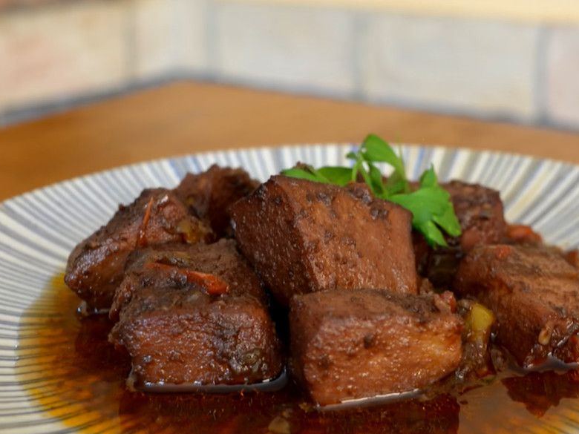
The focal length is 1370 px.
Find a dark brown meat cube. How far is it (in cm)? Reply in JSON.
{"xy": [324, 238], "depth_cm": 33.2}
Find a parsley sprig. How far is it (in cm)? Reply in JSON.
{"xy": [393, 187], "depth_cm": 37.4}
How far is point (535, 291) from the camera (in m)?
0.345
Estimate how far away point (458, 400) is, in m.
0.324
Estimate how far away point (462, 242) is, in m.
0.376
